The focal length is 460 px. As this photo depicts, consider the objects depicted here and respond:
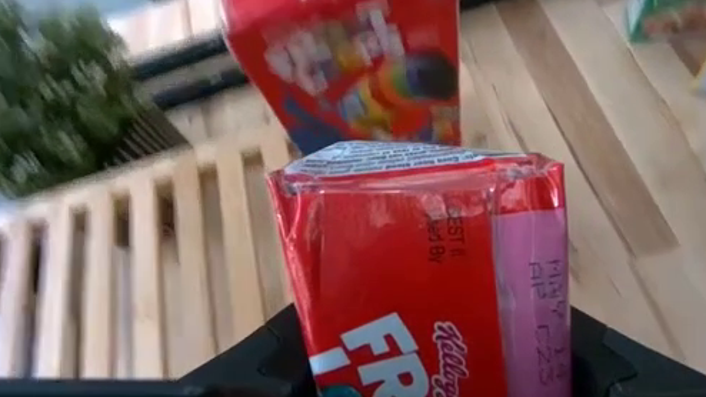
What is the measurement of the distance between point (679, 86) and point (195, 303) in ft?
1.441

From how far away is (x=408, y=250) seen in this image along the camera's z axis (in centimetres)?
6.1

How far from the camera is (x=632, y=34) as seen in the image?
428 millimetres

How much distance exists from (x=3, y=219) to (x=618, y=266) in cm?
42.8

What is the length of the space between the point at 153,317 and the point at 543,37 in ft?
1.414

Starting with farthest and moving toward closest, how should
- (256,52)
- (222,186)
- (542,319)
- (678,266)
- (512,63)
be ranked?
(512,63) > (678,266) > (222,186) > (256,52) > (542,319)

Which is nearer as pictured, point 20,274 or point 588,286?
point 20,274

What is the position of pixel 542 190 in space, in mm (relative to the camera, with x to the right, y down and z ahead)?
(25, -1, 60)

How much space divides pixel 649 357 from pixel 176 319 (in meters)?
0.228

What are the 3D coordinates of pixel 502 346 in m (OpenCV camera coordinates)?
(0.020, 0.020, 0.060)

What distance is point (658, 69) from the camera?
1.359 feet

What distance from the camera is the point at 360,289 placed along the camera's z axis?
6.2 centimetres

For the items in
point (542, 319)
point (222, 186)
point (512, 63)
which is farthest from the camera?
point (512, 63)

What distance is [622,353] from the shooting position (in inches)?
2.46

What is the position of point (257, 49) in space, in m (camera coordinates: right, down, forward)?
(-0.035, -0.055, 0.174)

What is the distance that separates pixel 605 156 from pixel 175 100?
44.9cm

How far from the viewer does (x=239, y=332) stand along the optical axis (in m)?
0.228

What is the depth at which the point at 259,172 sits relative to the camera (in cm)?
27.4

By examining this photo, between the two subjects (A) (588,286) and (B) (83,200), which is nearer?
(B) (83,200)

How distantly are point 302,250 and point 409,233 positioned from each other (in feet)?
0.048

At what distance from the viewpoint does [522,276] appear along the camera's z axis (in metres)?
0.059

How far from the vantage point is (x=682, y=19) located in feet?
1.313

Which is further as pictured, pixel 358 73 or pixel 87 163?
pixel 87 163
